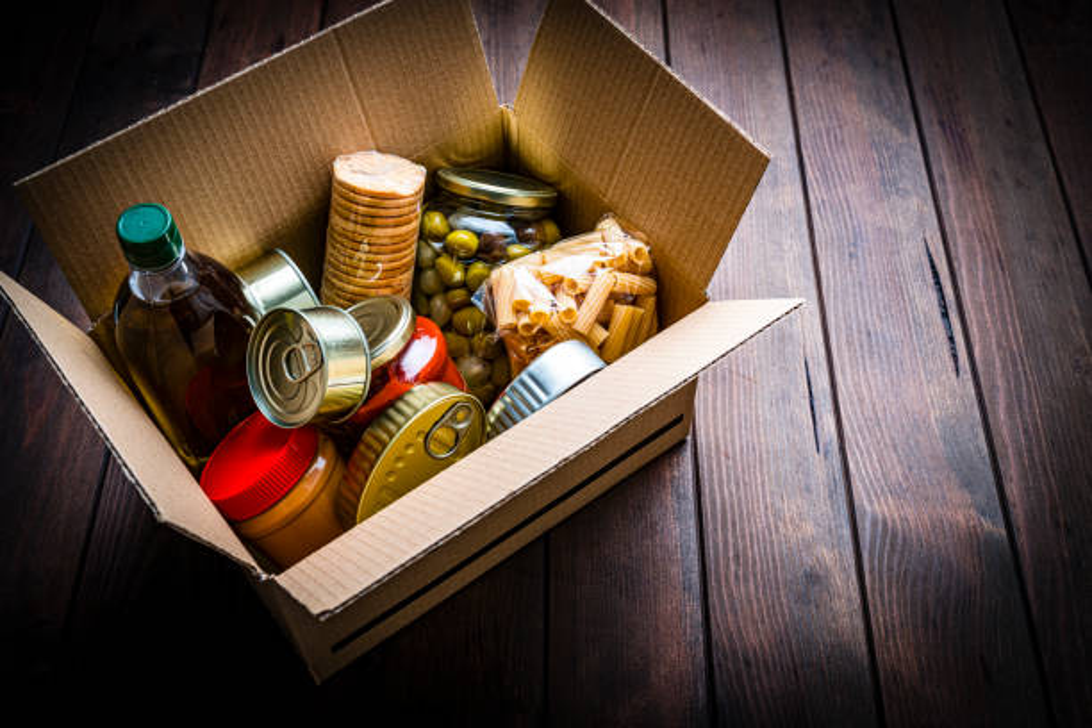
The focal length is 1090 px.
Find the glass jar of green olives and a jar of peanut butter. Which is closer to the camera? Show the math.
Glass jar of green olives: at (470, 257), depth: about 84.7 cm
Jar of peanut butter: at (277, 488), depth: about 68.6 cm
Depths: 68.6 < 84.7
Closer: jar of peanut butter
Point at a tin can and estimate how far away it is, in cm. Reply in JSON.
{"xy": [409, 448], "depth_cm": 69.5}
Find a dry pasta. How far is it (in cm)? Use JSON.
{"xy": [577, 295], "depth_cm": 79.6}
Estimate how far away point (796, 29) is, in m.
1.098
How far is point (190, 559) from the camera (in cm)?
82.5
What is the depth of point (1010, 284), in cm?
96.0
